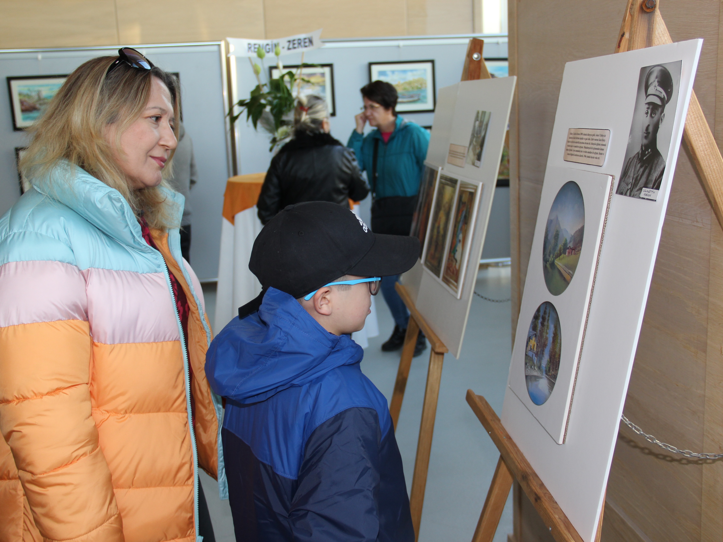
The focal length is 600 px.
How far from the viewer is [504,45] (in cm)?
512

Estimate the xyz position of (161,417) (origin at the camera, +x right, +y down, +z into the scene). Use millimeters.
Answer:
(-366, 269, 1086)

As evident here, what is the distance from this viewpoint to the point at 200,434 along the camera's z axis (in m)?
1.27

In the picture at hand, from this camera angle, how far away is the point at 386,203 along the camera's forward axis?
351 cm

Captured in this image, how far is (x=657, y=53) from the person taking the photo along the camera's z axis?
0.83 metres

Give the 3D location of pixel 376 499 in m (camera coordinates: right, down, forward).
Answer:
(0.02, 0.32, 0.83)

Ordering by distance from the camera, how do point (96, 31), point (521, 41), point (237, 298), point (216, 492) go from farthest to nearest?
point (96, 31)
point (237, 298)
point (216, 492)
point (521, 41)

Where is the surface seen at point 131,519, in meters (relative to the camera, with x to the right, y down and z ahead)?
(-0.41, 0.44, 1.05)

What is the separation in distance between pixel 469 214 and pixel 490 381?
1.81 m

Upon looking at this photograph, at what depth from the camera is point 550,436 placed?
102cm

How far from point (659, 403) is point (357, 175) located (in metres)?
2.24

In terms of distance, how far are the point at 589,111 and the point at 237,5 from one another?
15.9 ft

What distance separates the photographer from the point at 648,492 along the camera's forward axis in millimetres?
1203

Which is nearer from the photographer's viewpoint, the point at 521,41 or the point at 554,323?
the point at 554,323

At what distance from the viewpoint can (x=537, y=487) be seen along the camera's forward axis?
40.7 inches

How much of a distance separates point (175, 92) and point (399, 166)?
225cm

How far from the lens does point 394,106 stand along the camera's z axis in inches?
134

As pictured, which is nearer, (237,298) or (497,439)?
(497,439)

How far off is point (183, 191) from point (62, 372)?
3438 millimetres

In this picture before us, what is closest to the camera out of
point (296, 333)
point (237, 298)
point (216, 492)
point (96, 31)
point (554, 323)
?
point (296, 333)

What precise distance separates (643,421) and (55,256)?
112 centimetres

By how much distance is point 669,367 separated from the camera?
1.09 m

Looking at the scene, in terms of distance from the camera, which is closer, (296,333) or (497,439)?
(296,333)
